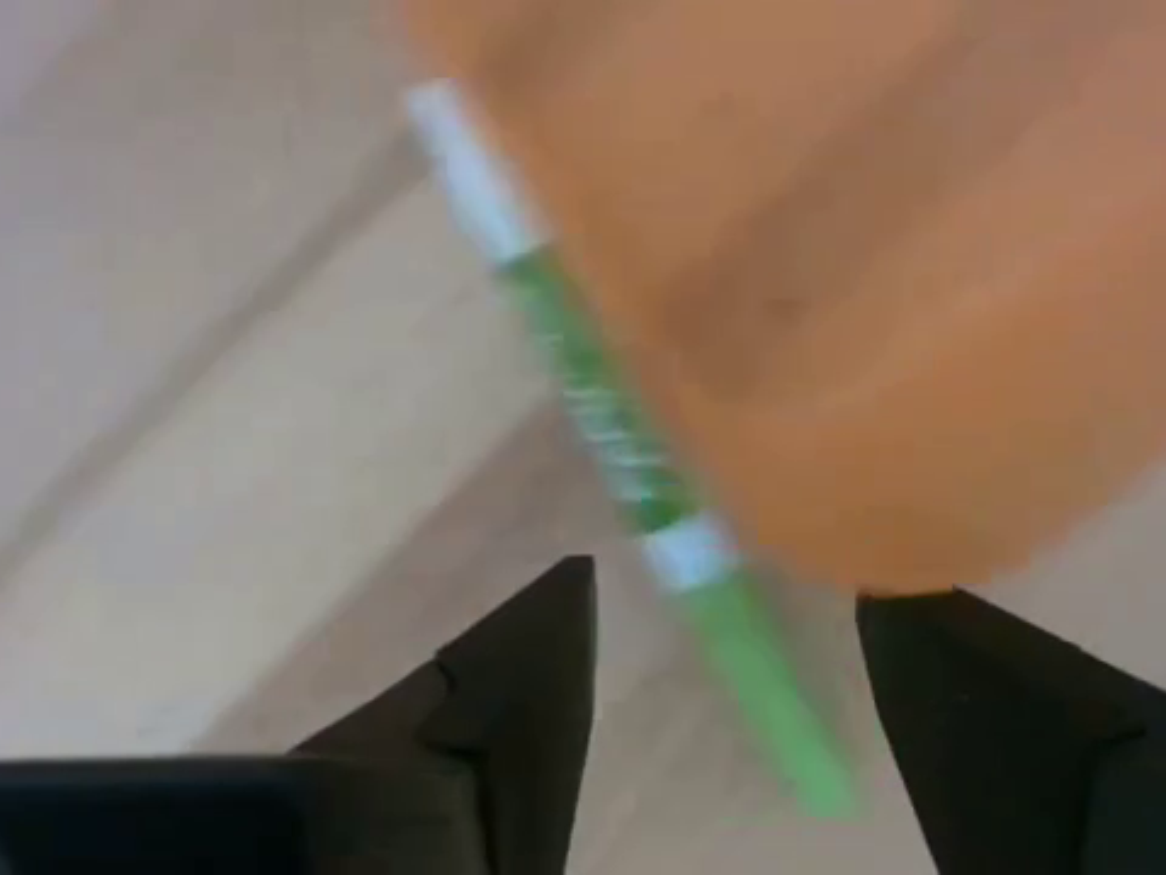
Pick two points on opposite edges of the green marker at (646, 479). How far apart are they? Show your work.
Actual span ≈ 14.6 cm
Edges: (414, 91), (846, 812)
Span in pixels = √((846 - 414)² + (812 - 91)²) = 841 px
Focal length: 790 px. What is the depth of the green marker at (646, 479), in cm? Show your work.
Distance = focal length · actual span / span in pixels = 790 · 14.6 / 841 = 13.7 cm
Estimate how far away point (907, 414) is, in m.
0.132
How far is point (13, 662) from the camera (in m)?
0.137
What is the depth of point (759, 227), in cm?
13.1
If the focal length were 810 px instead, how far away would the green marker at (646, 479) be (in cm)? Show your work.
Distance = focal length · actual span / span in pixels = 810 · 14.6 / 841 = 14.1 cm
